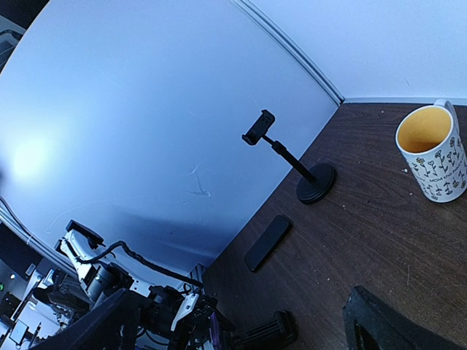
the mug distance from viewpoint (cm) = 28.7
the mug left/right of gripper = right
